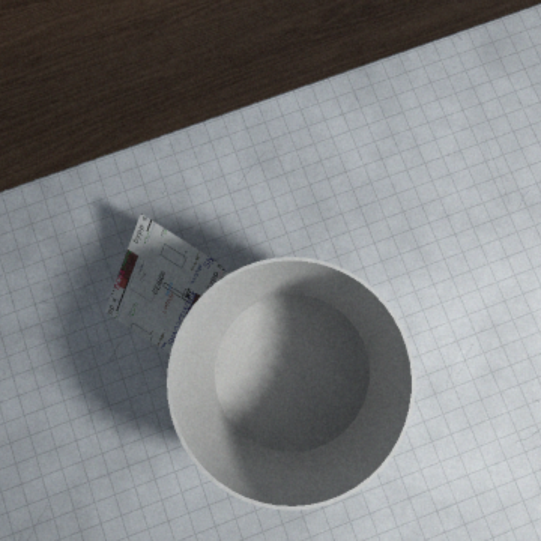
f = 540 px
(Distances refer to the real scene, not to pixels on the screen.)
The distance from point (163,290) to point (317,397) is 14.1 cm.
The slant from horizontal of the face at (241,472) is 88 degrees.
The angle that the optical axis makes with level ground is 81 degrees.
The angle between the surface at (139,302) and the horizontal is 36 degrees.
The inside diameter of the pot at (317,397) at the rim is 13.5 cm.
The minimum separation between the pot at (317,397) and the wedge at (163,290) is 1.3 cm.
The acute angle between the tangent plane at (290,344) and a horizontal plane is 0 degrees.
